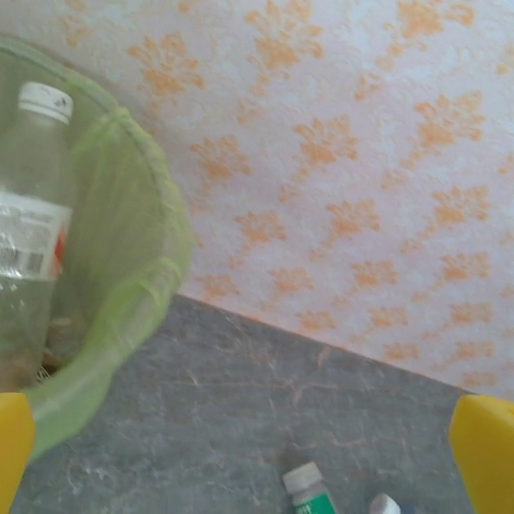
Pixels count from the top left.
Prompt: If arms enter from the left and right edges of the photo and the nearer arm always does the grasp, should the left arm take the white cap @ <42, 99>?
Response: yes

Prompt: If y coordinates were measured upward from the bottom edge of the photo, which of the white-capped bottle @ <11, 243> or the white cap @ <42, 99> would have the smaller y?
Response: the white-capped bottle

